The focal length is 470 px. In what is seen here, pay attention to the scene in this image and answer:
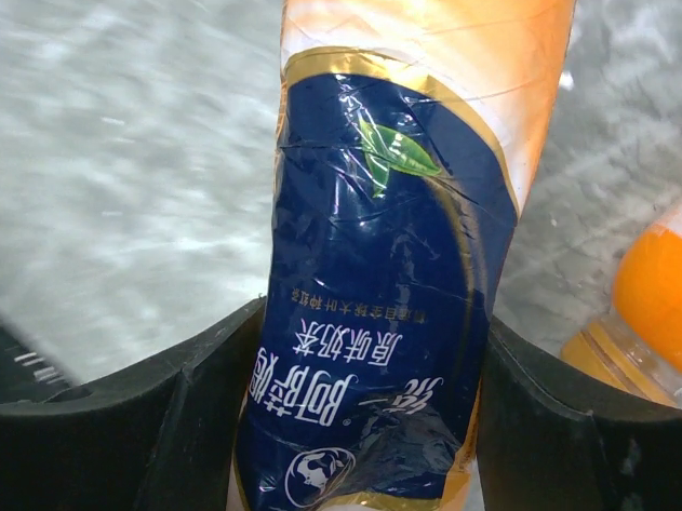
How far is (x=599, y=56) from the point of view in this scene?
18.6cm

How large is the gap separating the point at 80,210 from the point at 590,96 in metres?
0.243

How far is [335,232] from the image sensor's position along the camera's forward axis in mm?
90

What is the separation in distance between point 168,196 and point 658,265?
0.209 metres

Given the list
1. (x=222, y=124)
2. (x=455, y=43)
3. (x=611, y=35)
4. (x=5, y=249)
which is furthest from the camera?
(x=5, y=249)

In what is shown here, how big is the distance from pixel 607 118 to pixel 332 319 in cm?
16.4

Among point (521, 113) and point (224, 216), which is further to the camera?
point (224, 216)

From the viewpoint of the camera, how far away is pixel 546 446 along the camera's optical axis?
6.7 cm

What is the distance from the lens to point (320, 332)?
9.3 centimetres

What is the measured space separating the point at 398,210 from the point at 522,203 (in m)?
0.033

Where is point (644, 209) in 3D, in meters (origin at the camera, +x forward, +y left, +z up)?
(0.186, -0.128, 0.020)

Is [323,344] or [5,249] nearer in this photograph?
[323,344]

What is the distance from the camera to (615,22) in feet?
0.605

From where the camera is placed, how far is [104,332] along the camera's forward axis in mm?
243

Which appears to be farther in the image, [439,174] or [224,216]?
[224,216]

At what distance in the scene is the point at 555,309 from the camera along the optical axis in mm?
196

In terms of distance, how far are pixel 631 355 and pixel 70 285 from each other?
0.254m

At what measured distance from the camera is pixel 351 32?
9.0 cm

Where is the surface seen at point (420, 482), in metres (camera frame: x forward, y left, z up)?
(0.103, -0.018, -0.050)

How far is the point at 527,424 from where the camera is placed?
0.250 feet

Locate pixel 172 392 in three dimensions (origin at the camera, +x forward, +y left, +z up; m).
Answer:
(0.085, 0.029, -0.024)

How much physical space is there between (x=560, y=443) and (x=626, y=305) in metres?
0.122

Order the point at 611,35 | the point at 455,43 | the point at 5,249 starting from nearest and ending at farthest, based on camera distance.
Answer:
the point at 455,43 < the point at 611,35 < the point at 5,249
